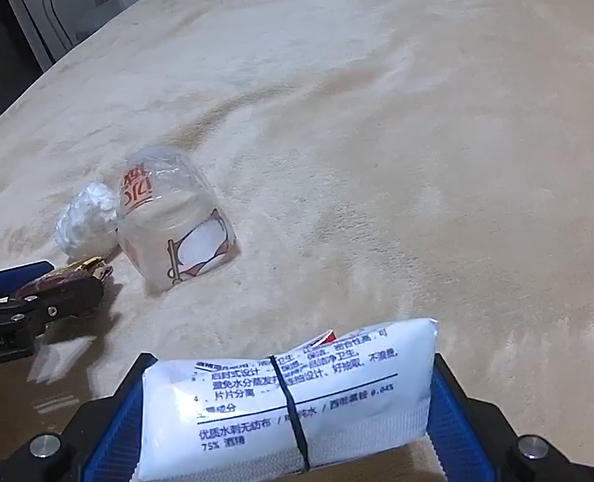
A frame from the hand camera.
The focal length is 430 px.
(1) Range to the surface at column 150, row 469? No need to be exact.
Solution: 3 inches, roughly.
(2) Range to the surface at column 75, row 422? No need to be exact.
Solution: 3 inches, roughly.
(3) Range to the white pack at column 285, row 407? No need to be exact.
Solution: 3 inches, roughly.
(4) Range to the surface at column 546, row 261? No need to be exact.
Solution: 8 inches, roughly.
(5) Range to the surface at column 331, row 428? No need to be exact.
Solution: 4 inches, roughly.
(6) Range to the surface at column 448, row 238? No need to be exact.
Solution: 9 inches, roughly.
